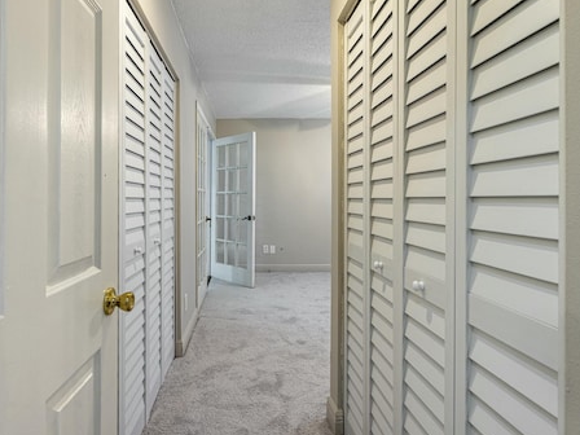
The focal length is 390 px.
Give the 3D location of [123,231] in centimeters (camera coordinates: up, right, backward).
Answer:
(-5, -67, -149)

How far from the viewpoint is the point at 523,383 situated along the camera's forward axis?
713 millimetres

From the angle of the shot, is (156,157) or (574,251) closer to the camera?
(574,251)

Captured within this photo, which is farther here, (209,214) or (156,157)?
(209,214)

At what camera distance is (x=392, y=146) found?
1265 millimetres

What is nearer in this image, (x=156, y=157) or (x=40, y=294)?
(x=40, y=294)

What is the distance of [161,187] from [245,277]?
296cm

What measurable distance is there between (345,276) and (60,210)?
1417 mm

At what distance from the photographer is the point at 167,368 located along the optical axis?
242 cm

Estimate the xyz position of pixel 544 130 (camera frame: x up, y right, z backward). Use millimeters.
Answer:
(139, 396, -652)

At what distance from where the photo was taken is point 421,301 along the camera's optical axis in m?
1.10

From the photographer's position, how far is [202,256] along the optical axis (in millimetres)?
4354

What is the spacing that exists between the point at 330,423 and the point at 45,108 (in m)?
1.90

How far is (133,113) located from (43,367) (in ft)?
4.25

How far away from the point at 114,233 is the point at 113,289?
13 cm

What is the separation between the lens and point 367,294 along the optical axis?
1524 millimetres

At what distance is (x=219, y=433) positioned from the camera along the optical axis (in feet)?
6.14

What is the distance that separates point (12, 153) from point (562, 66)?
30.4 inches

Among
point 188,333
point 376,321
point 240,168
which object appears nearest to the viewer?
point 376,321

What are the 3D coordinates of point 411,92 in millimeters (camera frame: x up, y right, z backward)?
(359, 340, -1135)

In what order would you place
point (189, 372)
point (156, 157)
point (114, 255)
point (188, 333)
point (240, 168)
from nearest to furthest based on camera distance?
point (114, 255) → point (156, 157) → point (189, 372) → point (188, 333) → point (240, 168)

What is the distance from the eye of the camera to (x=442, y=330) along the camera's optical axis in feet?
3.23

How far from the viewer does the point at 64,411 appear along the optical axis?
669 millimetres
